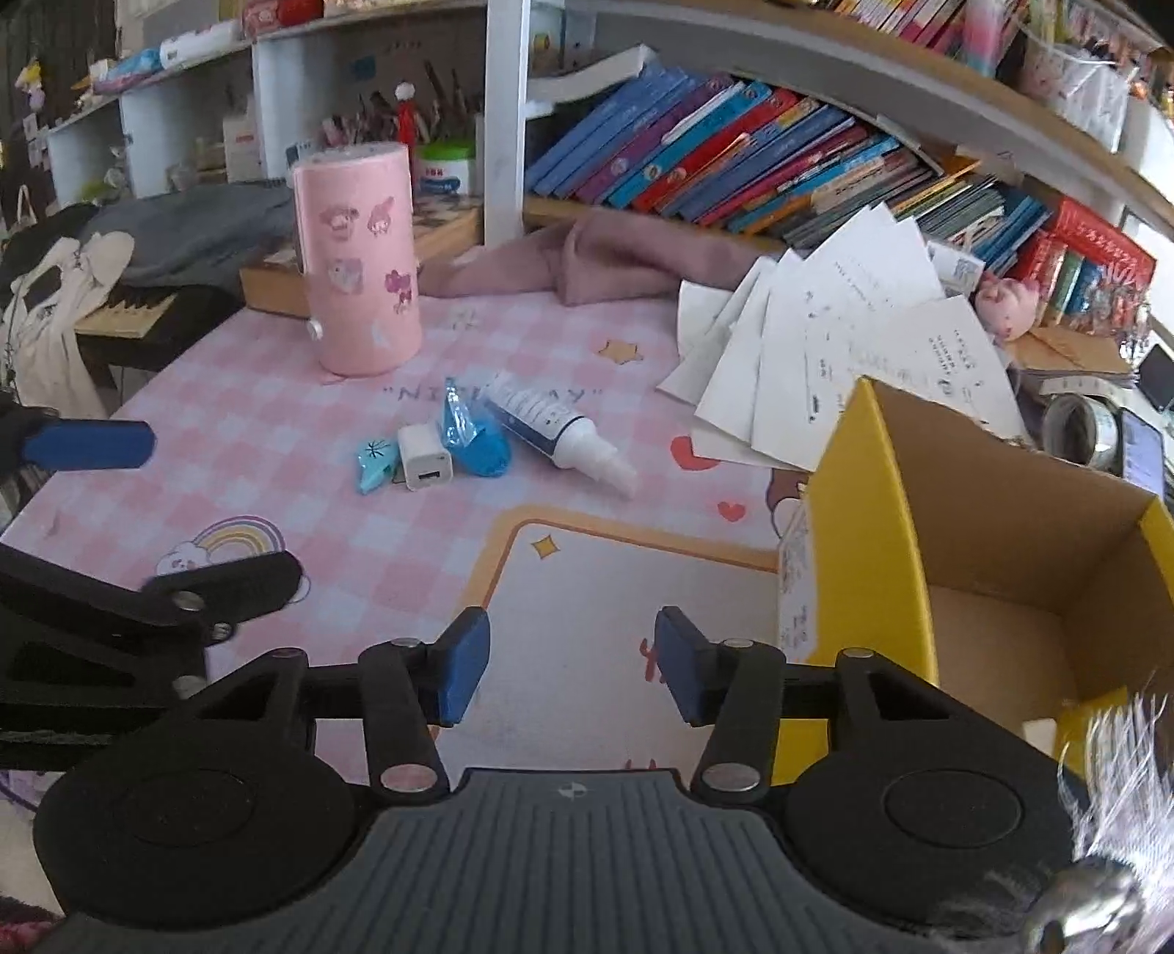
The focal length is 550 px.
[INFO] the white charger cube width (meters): 0.028
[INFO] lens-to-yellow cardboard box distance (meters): 0.171
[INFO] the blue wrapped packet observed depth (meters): 0.303
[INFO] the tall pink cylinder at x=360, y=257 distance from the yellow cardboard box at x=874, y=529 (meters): 0.334
